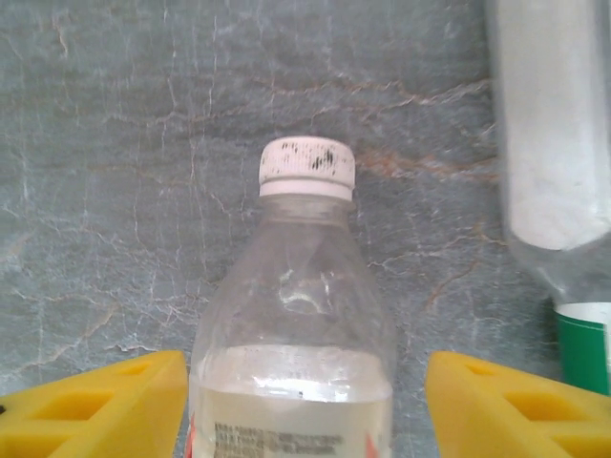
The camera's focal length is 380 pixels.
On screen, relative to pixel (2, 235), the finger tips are lower.
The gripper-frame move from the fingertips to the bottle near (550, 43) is 11 cm to the right, 7 cm up and 11 cm forward.
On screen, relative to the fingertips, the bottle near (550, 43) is higher.
